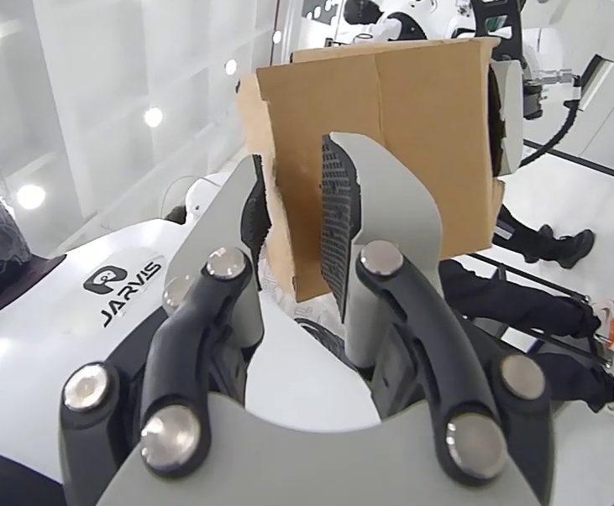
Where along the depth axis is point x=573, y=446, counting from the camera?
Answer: It's about 62.7 in away.
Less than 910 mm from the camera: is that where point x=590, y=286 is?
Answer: No.
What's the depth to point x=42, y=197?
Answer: The depth is 168.6 in.
